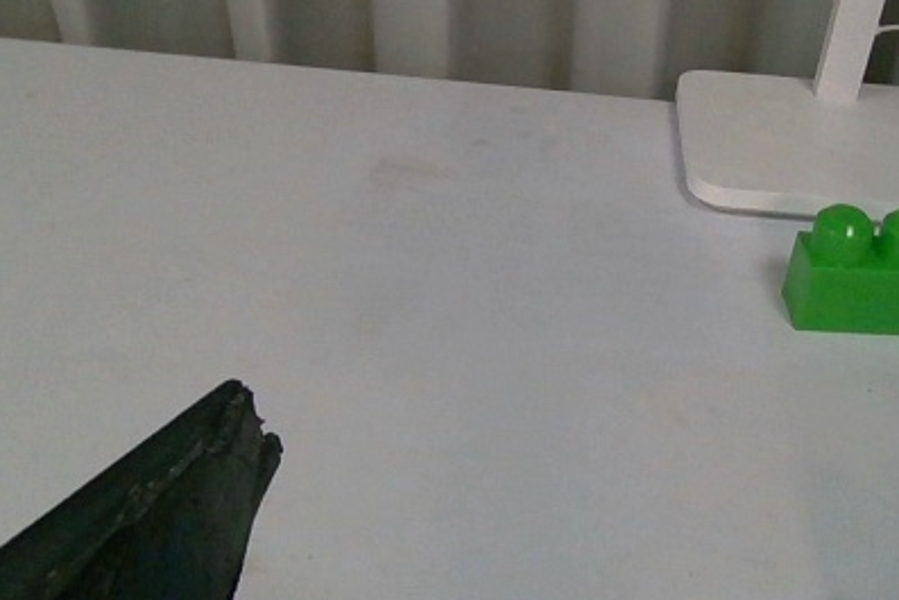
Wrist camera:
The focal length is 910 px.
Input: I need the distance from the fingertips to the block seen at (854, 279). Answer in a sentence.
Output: Right now, the block seen at (854, 279) is 14.2 in from the gripper tips.
